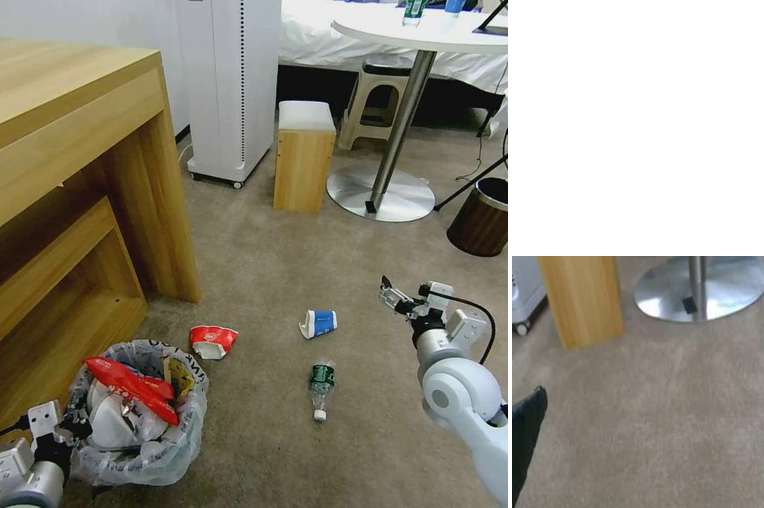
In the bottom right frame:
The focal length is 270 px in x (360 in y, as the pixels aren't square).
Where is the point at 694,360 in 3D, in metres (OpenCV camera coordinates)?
(0.166, -0.049, 0.808)

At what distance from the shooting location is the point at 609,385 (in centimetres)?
81.2

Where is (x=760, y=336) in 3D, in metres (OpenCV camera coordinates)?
(0.371, -0.103, 0.820)

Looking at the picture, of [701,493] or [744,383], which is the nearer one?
[701,493]

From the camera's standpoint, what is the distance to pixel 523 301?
1.099 meters

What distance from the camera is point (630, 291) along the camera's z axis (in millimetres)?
1209

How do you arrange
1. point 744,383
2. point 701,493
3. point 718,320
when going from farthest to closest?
point 718,320 > point 744,383 > point 701,493

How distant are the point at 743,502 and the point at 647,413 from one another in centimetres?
28.9

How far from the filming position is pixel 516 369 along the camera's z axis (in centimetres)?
97.2

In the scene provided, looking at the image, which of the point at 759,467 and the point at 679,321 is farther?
the point at 679,321

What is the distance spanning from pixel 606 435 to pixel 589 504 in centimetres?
15.3

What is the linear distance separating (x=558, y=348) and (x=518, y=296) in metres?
0.246

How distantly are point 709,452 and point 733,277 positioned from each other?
688 mm

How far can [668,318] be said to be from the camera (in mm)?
982

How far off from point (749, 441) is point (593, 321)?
1.959 ft

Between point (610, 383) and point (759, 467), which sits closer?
point (759, 467)

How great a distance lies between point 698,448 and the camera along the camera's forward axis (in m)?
0.602

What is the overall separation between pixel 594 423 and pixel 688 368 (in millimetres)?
295

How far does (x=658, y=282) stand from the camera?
47.15 inches

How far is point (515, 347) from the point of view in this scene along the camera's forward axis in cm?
108.2

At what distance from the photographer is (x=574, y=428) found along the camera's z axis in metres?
0.721

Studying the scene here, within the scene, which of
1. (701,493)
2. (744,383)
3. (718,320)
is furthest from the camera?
(718,320)

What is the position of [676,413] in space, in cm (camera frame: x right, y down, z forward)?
(9.6, 5.9, 68.4)
